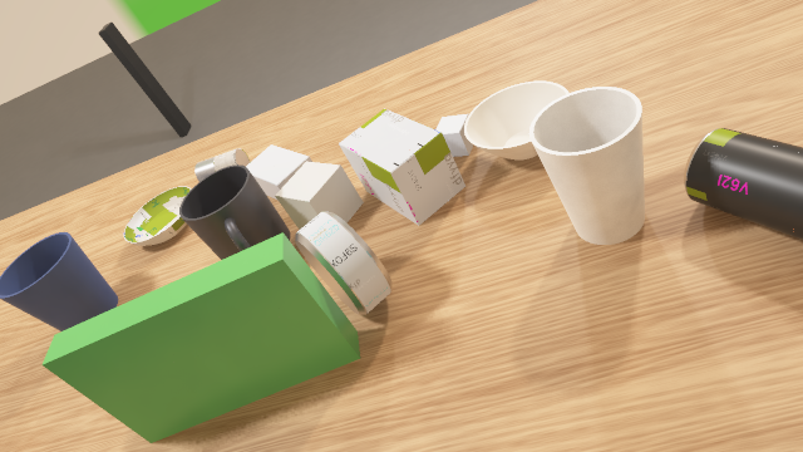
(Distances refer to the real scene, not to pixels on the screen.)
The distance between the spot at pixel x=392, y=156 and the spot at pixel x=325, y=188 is 8.0 cm.
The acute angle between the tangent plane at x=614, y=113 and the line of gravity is 7°.
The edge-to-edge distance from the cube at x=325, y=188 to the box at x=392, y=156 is 1.2 cm.
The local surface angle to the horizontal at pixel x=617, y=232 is 83°.
